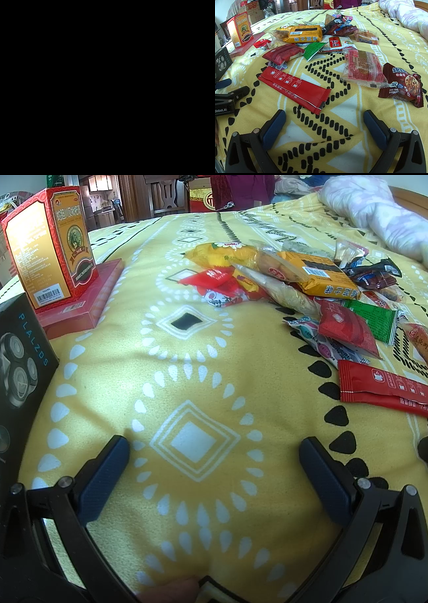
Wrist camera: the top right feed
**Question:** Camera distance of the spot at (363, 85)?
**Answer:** approx. 11.7 cm

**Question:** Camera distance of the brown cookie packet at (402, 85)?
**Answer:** approx. 9.6 cm

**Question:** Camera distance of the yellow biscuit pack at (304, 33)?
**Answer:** approx. 19.1 cm

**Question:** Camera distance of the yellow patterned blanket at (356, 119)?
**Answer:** approx. 9.5 cm

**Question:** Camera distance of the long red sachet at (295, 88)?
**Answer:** approx. 11.8 cm

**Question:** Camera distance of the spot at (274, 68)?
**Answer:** approx. 14.7 cm

